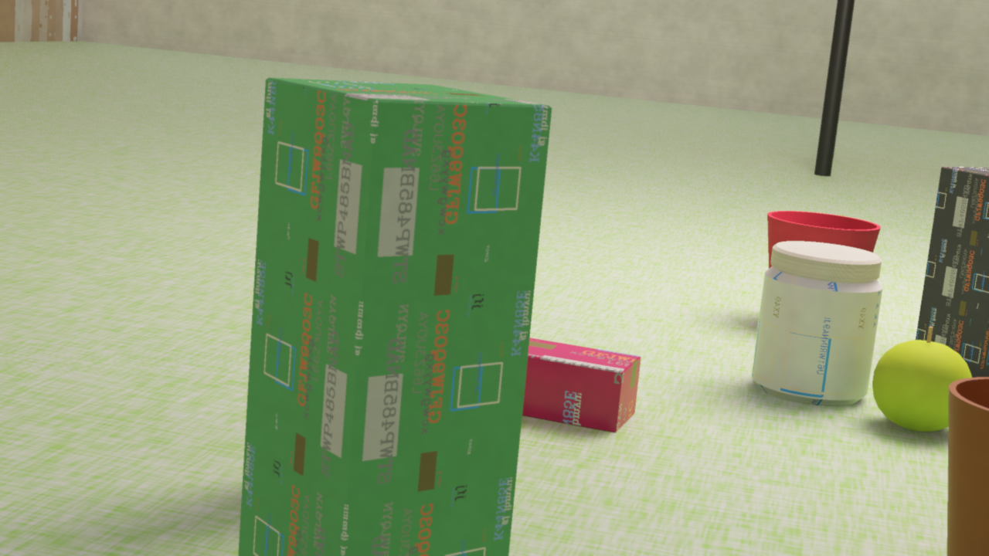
Question: Which is nearest the camera out of the point at <236, 356> and the point at <457, 83>?
Answer: the point at <236, 356>

Question: Compare the depth of the jar at <817, 323> and the point at <165, 167>. Which is farther?
Answer: the point at <165, 167>

Question: Of the two, the point at <932, 249> and the point at <853, 348>, which is closest to the camera?
Answer: the point at <853, 348>

Question: Let me know the depth of the point at <700, 167>. In feet, please.
Answer: roughly 7.8 feet

Question: distance from camera to the point at <276, 24>, in feet?
Answer: roughly 14.1 feet

Question: Next, the distance between the point at <932, 249> and the jar at <817, 323>. In feet, please.
Answer: roughly 0.7 feet

